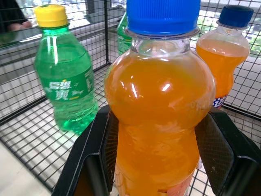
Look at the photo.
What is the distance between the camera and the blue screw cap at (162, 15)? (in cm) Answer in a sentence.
The z-distance from the camera to the blue screw cap at (162, 15) is 5.8 cm.
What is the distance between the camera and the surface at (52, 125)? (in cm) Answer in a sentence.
The z-distance from the camera to the surface at (52, 125) is 25.4 cm.
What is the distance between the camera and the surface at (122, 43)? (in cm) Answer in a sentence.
The z-distance from the camera to the surface at (122, 43) is 28.3 cm.
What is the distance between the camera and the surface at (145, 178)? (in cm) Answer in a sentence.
The z-distance from the camera to the surface at (145, 178) is 9.5 cm.
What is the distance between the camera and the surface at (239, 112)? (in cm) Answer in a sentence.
The z-distance from the camera to the surface at (239, 112) is 29.5 cm.
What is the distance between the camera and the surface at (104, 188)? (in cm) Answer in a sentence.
The z-distance from the camera to the surface at (104, 188) is 6.7 cm.
